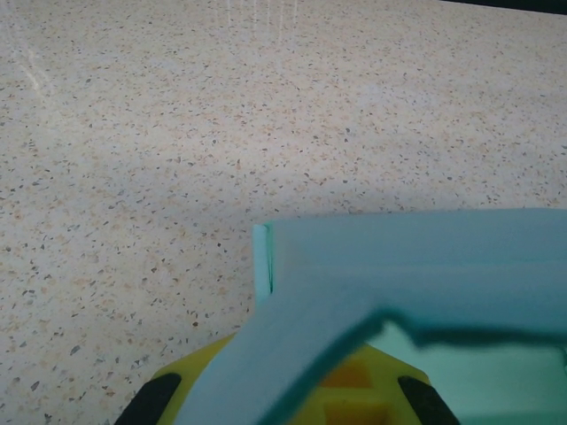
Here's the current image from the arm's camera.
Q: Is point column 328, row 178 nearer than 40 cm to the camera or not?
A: Yes
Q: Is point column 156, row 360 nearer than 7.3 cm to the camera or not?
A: No
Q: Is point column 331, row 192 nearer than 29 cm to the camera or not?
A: Yes
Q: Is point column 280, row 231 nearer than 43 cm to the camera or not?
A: Yes
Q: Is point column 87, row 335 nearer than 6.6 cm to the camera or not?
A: No
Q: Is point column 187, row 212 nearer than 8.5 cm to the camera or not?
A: No
